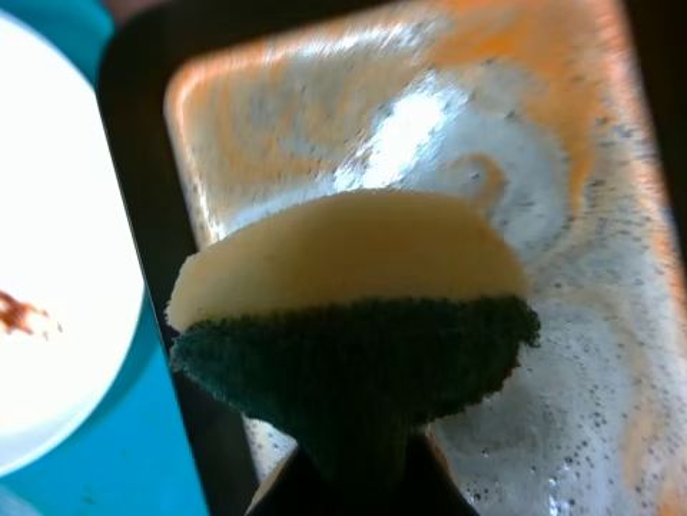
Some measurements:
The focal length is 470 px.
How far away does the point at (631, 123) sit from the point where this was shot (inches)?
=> Approx. 6.4 in.
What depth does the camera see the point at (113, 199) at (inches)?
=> Approx. 7.5 in.
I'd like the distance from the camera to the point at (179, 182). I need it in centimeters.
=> Approx. 17.9 cm.
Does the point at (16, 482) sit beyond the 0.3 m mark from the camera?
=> No.
